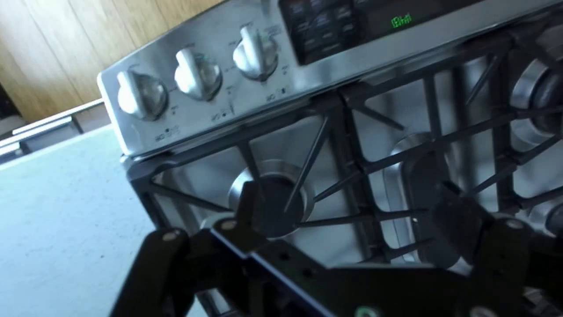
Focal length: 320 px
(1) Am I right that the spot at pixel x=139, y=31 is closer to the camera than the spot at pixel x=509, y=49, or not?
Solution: No
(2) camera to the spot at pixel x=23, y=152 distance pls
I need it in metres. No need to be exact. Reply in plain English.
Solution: Around 0.46 m.
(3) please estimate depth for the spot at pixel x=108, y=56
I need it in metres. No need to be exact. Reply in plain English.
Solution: The spot at pixel x=108, y=56 sits about 1.18 m away.
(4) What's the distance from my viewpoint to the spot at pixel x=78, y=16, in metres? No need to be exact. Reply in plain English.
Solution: It's 1.13 m away.
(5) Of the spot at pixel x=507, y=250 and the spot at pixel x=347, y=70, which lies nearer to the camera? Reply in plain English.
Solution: The spot at pixel x=507, y=250, I think.
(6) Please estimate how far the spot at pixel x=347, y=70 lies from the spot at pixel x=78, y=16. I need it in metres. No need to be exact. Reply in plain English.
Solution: Estimated: 1.16 m.
